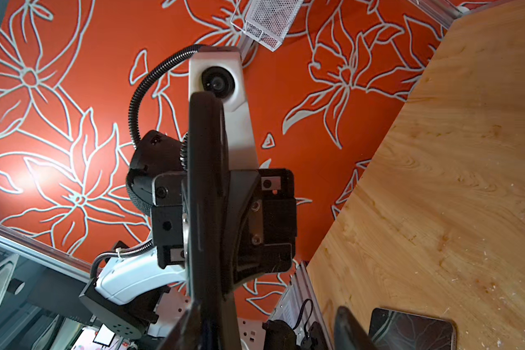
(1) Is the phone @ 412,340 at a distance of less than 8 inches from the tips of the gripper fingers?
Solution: No
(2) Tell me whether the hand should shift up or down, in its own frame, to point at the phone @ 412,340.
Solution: Down
